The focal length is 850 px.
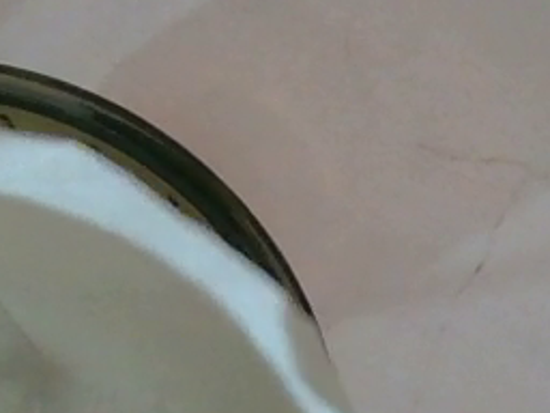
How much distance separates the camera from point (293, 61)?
0.269 meters

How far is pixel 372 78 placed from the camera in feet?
0.889

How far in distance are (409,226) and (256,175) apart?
0.052 metres

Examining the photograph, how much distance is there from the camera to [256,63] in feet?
0.878

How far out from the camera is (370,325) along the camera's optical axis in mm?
276

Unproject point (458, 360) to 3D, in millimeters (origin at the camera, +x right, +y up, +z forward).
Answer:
(59, -50, 279)

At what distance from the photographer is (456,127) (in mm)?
274

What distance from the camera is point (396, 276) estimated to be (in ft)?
0.903

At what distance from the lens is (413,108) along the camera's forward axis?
0.895 feet

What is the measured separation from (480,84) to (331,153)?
5.2cm

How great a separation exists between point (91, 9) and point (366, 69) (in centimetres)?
8.8

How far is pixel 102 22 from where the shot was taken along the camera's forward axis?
0.862 ft

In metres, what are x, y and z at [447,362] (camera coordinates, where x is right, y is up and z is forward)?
(0.056, -0.051, 0.278)

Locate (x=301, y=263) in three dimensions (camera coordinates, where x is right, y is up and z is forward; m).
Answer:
(0.008, -0.018, 0.273)

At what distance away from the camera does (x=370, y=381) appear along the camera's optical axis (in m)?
0.276
